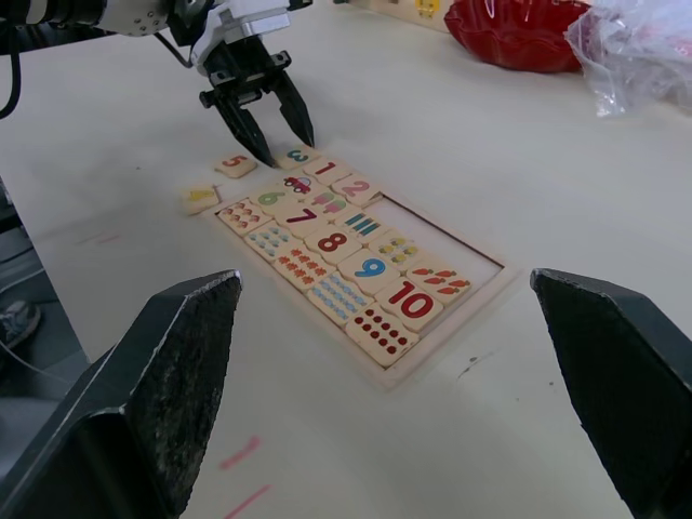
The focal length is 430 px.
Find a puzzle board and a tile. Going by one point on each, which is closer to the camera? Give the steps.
Puzzle board: at (390, 280), depth ≈ 26.7 cm
Tile: at (378, 332), depth ≈ 23.9 cm
Comparison: 23.9 < 26.7
Closer to the camera: tile
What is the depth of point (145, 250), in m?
0.300
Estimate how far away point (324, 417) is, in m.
0.207
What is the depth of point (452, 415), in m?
0.206
